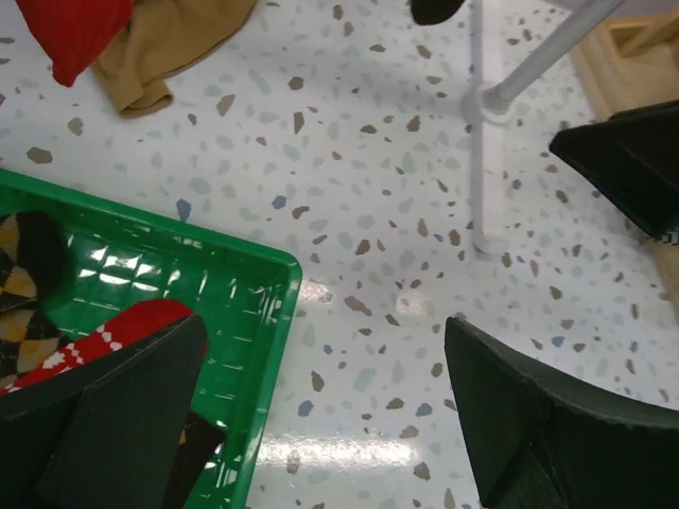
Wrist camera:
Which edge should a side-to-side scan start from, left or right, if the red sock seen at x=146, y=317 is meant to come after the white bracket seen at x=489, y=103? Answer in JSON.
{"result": "right"}
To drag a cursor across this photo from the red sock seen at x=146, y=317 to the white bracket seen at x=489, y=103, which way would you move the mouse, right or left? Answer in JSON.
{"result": "right"}
